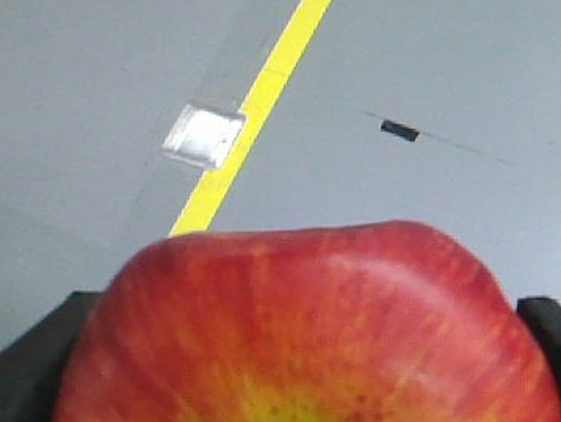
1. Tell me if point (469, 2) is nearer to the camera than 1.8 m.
Yes
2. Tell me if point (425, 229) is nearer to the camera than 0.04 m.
No
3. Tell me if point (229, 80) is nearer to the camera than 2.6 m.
Yes
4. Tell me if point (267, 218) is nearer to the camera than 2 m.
Yes
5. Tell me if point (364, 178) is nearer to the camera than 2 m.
Yes
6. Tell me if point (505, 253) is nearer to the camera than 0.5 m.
No
